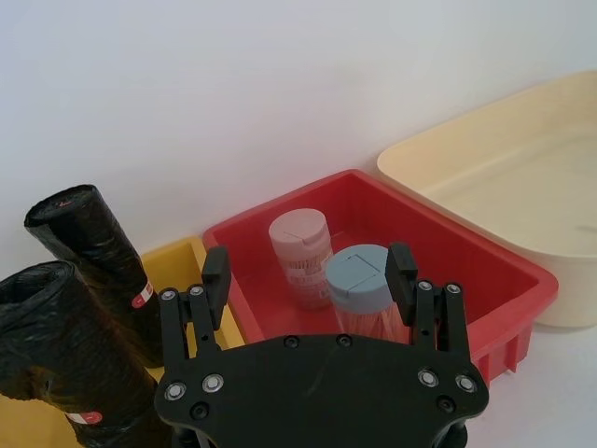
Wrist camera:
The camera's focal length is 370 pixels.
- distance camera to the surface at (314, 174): 16.0 inches.
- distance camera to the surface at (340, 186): 16.1 inches.
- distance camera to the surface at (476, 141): 18.0 inches.
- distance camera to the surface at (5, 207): 11.8 inches.
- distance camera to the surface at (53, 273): 6.9 inches.
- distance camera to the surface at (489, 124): 17.9 inches.
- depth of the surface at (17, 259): 12.5 inches.
